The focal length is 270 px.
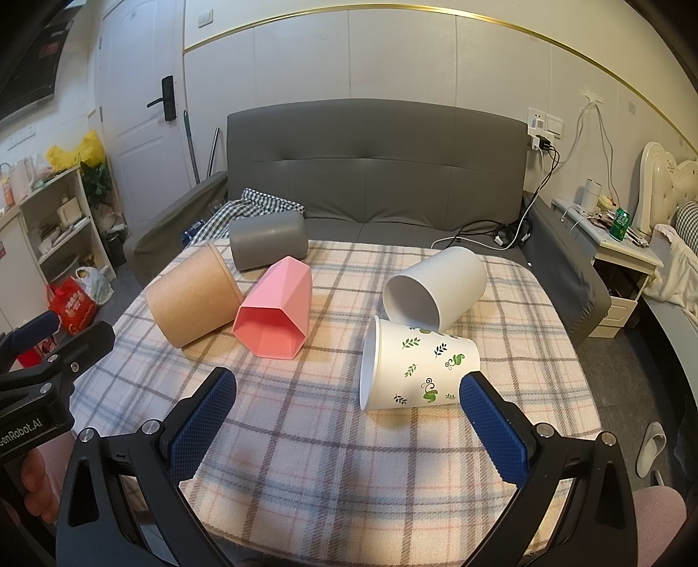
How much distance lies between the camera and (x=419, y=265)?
244 millimetres

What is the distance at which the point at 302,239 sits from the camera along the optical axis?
1.127 ft

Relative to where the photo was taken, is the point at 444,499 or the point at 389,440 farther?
the point at 389,440

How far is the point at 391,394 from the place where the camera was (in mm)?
166

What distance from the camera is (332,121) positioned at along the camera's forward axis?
797 millimetres

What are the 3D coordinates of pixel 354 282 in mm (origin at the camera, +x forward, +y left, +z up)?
(335, -7, 13)

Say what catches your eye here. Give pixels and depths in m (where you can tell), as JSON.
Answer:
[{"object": "grey cup", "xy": [268, 239], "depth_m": 0.328}, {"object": "nightstand", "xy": [628, 257]}, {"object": "white leaf-print paper cup", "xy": [415, 366], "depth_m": 0.166}, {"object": "plain white cup", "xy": [436, 286], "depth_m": 0.221}, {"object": "brown paper cup", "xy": [194, 300], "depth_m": 0.218}, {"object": "pink faceted cup", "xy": [276, 312]}]

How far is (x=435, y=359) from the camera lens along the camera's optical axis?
0.170 meters

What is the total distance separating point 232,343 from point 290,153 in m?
0.849

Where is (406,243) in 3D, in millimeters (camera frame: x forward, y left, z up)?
(819, -180, 156)

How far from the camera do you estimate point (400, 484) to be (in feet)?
0.494

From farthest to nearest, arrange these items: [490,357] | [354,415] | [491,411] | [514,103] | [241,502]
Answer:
[514,103]
[490,357]
[354,415]
[241,502]
[491,411]

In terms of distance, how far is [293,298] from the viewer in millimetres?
231

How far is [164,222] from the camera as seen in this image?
0.734 m

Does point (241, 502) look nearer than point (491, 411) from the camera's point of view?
No

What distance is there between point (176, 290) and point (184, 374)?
0.083m

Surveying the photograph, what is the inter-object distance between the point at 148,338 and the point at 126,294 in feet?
4.509

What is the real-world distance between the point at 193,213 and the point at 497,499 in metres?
1.108
